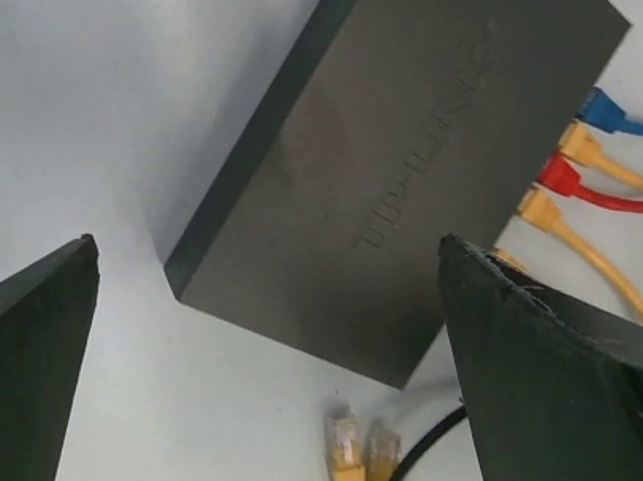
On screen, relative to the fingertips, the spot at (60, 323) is lower.
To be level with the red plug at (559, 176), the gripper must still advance 7.2 cm.
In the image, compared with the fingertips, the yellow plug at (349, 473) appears lower.
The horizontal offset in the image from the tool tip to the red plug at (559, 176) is 11.4 cm to the right.
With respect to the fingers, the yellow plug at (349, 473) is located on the right.
